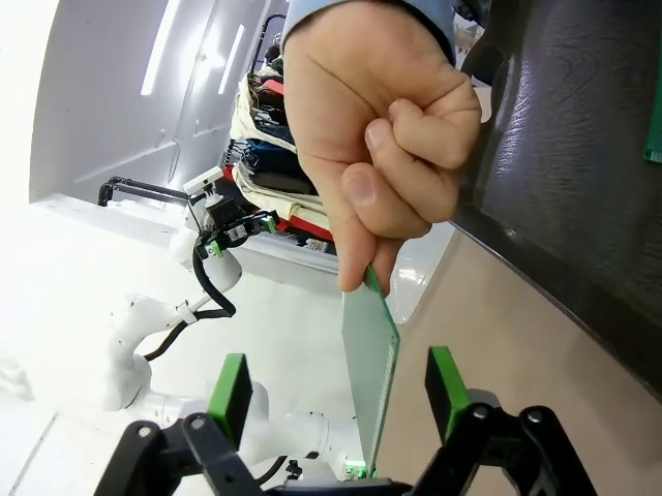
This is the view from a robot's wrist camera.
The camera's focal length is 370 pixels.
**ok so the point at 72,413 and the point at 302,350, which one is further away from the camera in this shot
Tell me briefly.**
The point at 72,413, it's more distant.

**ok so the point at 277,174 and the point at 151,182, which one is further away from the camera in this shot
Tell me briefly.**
The point at 151,182, it's more distant.

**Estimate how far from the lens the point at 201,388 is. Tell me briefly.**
7.1 feet or so.

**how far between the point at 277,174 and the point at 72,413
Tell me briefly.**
~8.6 feet

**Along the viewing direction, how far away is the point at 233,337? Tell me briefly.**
That's 6.5 feet.

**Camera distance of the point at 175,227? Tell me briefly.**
Roughly 6.6 feet from the viewpoint.

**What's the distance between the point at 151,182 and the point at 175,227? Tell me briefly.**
It comes to 6.5 feet.

